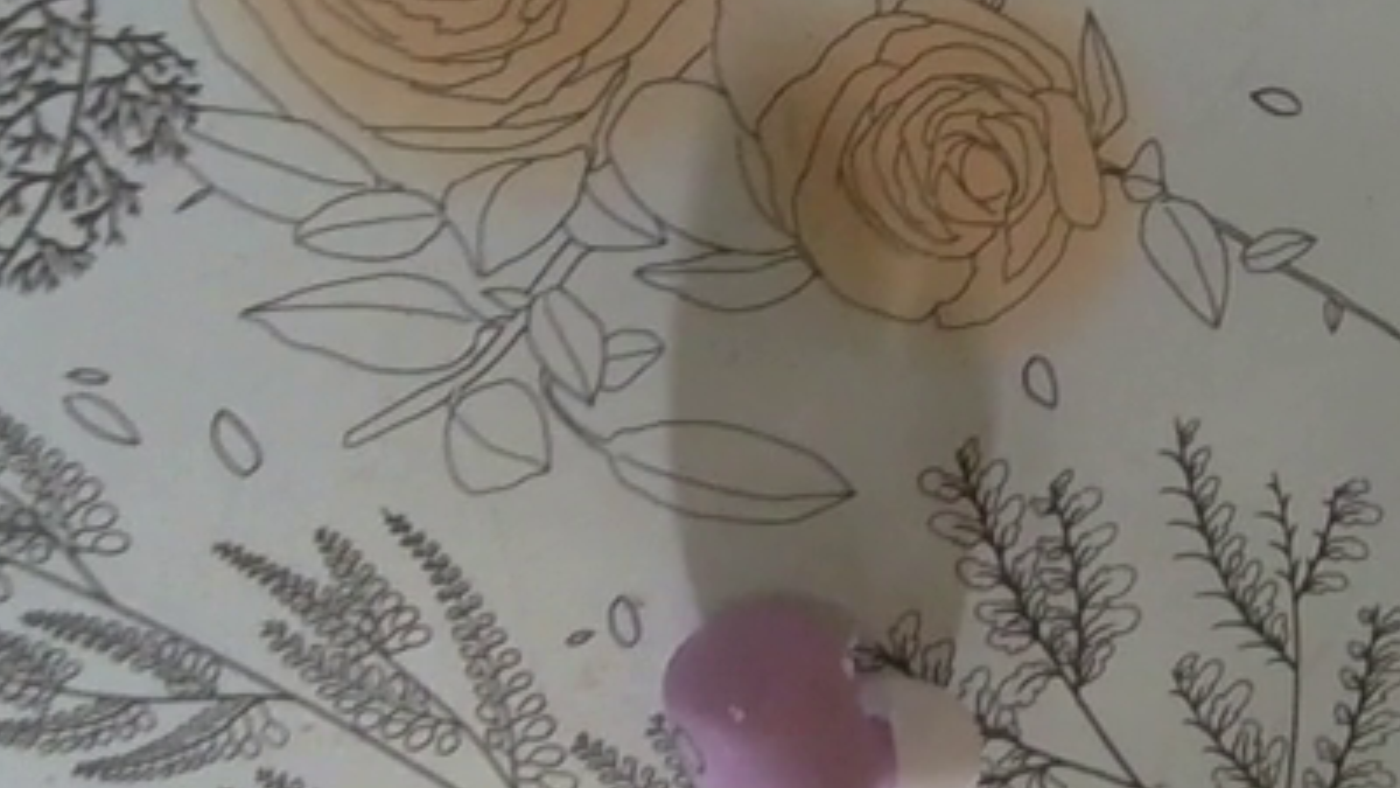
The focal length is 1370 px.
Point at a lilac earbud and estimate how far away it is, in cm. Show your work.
Position in the image: (806, 751)
Opposite edges: (694, 771), (907, 680)
Apparent size = √((907 − 694)² + (771 − 680)²) = 232 px
Actual size ≈ 1.9 cm
Depth = focal length × actual size ÷ apparent size = 1370 × 1.9 ÷ 232 = 11.2 cm
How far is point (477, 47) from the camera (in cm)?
10.4
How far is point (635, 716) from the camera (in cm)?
11.8
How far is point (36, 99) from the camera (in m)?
0.10
